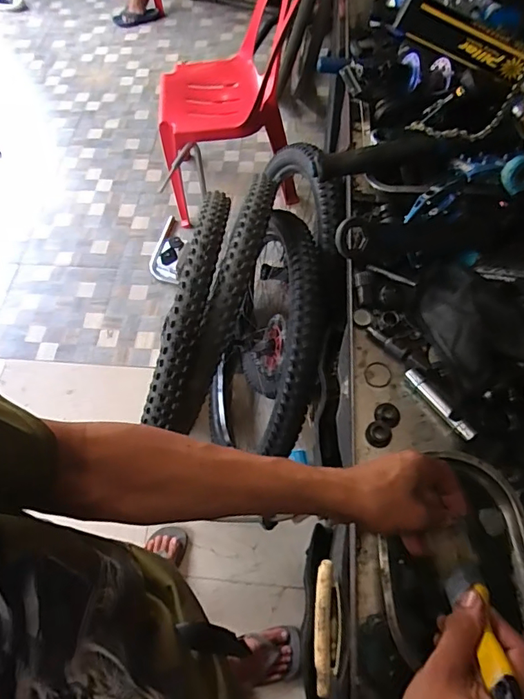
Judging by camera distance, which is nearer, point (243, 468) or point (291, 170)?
point (243, 468)

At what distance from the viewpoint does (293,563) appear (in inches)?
52.03

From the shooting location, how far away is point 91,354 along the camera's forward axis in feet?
5.32

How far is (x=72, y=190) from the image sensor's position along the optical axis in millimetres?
1986

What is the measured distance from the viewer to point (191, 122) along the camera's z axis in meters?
1.60

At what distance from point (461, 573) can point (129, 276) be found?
156.2cm

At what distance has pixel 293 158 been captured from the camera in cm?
121.8

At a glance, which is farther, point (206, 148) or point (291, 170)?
point (206, 148)

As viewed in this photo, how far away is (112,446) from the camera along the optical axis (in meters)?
0.39

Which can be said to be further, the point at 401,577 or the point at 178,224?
the point at 178,224

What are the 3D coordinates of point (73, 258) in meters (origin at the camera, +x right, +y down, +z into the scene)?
(-0.746, -0.365, 1.830)

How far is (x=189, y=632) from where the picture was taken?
0.47m

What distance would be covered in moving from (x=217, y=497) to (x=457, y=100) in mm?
625

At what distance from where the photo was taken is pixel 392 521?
16.53 inches

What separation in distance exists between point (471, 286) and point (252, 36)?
4.710ft

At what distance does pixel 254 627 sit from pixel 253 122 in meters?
1.50

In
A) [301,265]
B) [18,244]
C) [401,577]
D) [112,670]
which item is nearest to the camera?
[112,670]

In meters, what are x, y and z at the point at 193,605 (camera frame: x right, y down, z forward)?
(-0.072, 0.268, 0.515)

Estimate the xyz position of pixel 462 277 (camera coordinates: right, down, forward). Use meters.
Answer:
(0.270, -0.099, 0.633)

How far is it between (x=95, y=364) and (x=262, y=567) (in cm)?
83.6

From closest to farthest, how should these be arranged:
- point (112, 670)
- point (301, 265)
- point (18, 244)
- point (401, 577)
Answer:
point (112, 670) → point (401, 577) → point (301, 265) → point (18, 244)

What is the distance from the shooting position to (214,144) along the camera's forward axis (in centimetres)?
203.3
